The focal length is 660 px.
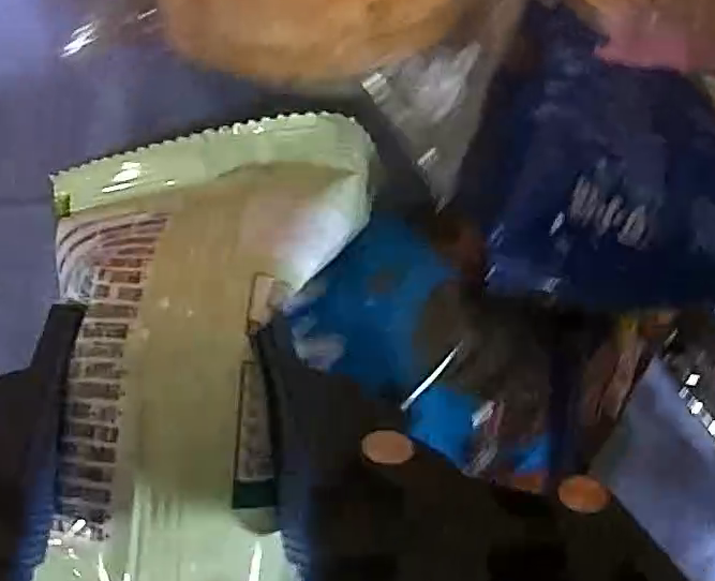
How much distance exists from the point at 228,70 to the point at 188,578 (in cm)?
9.4

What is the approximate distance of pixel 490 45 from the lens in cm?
10.9

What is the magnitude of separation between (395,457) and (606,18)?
106 millimetres

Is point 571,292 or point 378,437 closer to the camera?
point 378,437

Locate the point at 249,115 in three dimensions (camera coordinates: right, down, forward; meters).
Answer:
(-0.026, -0.043, 0.156)

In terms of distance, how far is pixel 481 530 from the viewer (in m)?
0.07

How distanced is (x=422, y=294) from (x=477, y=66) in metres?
0.05

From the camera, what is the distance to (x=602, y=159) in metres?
0.14

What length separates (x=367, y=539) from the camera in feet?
0.24

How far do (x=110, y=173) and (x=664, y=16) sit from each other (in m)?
0.13

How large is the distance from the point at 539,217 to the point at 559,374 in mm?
36

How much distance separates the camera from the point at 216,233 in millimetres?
107

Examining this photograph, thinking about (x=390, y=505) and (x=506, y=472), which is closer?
(x=390, y=505)

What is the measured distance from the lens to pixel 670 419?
21.1cm

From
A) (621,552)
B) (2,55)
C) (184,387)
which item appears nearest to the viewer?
(621,552)

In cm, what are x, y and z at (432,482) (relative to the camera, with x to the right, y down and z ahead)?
(1.1, 2.5, 8.2)

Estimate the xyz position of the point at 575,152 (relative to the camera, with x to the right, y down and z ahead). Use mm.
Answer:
(48, -27, 133)

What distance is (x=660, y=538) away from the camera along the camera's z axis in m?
0.21

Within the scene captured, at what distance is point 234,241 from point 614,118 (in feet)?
0.29

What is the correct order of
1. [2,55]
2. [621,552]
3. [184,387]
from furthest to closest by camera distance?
[2,55] > [184,387] > [621,552]

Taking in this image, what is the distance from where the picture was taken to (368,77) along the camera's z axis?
0.11 metres

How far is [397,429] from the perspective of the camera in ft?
0.30

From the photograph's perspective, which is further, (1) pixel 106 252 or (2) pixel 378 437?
(1) pixel 106 252
